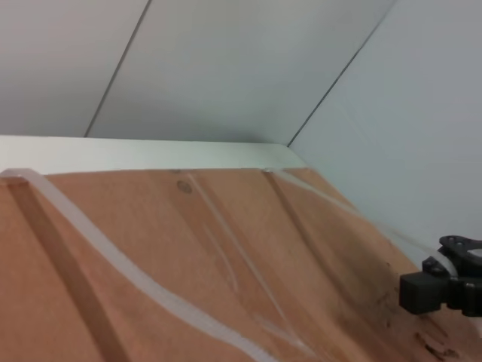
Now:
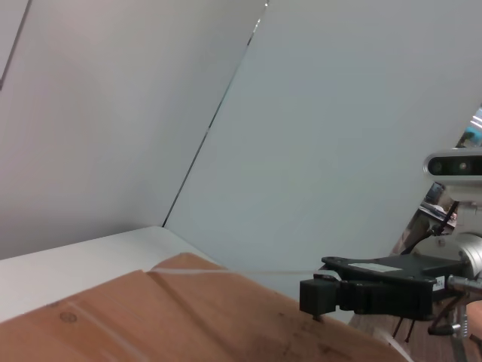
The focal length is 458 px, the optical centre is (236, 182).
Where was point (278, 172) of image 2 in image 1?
[428, 108]
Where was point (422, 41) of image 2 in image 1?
out of view
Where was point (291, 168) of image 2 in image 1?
[446, 106]
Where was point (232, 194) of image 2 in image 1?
[368, 125]
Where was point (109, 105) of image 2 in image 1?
out of view
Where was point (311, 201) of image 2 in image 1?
[461, 146]
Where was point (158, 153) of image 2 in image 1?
[300, 66]
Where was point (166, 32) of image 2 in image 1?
out of view
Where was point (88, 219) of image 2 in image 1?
[220, 122]
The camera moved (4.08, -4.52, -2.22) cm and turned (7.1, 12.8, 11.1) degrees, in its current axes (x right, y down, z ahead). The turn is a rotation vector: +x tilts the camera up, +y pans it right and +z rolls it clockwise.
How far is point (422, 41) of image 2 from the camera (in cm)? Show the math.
Same point in image 1: out of view, so can't triangulate
Depth by eye ≈ 70.1 cm
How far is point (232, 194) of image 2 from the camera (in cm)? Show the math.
Same point in image 1: (368, 125)
Lens distortion: small
With the camera's turn undone = (368, 125) rotated by (-7.1, -12.8, -11.1) degrees = (255, 169)
Shift in y = 169 - 194 = -25 px
Pixels from centre = 169 - 182 = -13 px
Depth = (focal length * move down - pixels from centre * move ahead) / shift = (458 * (-4.52) - (-13) * (-2.22)) / (-25) = (-2070.16 - 28.86) / (-25) = -2099.02 / (-25) = 84.0 cm
